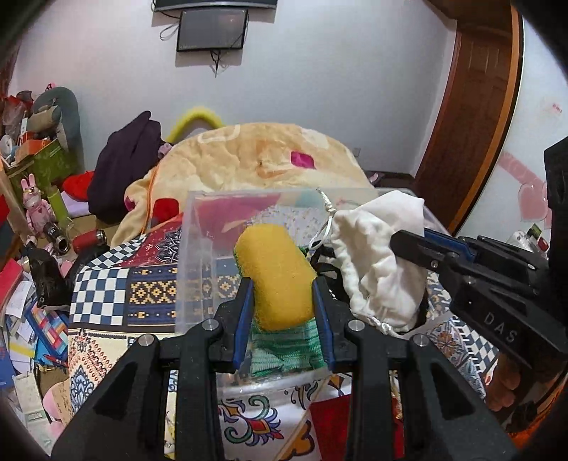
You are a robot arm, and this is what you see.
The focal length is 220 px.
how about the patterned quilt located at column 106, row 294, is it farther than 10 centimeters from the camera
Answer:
Yes.
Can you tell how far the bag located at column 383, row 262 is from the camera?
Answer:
About 13.5 centimeters from the camera.
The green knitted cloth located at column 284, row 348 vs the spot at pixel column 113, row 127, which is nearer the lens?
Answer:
The green knitted cloth located at column 284, row 348, by the look of it.
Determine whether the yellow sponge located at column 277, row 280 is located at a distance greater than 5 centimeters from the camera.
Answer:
Yes.
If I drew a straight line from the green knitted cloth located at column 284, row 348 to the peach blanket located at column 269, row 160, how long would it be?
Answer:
Somewhere around 59.2 centimeters.
